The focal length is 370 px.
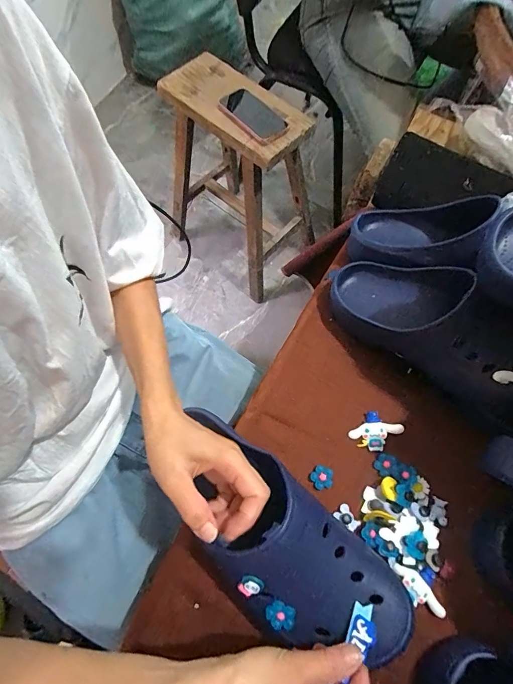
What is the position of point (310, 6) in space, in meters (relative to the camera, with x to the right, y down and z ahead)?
(0.136, -0.840, 0.932)

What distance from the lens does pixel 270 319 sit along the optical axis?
3.987 feet

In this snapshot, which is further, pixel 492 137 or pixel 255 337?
pixel 255 337

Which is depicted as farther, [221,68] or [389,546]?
[221,68]

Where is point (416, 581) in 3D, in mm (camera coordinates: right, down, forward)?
(159, 237, 368)

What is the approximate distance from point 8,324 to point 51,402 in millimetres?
125

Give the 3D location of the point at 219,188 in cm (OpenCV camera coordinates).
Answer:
(-11.9, -49.6, 120.3)

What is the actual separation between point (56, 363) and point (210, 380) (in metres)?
0.25

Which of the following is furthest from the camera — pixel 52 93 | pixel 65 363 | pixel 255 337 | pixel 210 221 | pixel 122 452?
pixel 210 221

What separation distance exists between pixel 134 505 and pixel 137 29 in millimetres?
1883

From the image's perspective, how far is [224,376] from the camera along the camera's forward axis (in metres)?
0.55

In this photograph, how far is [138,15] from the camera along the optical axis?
59.67 inches

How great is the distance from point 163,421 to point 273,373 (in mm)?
177

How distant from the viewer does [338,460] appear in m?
0.42

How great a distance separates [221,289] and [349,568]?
102.3cm

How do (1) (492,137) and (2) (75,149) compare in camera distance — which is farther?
(1) (492,137)

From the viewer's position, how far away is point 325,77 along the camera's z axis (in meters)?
0.97

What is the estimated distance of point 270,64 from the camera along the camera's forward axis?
1131 millimetres

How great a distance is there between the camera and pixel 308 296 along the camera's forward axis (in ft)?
3.96

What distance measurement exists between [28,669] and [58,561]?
197mm

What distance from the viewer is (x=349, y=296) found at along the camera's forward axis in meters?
0.47

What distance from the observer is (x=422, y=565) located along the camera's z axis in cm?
37.5

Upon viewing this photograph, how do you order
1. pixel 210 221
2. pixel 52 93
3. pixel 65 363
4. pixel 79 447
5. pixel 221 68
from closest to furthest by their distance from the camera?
pixel 52 93 < pixel 65 363 < pixel 79 447 < pixel 221 68 < pixel 210 221
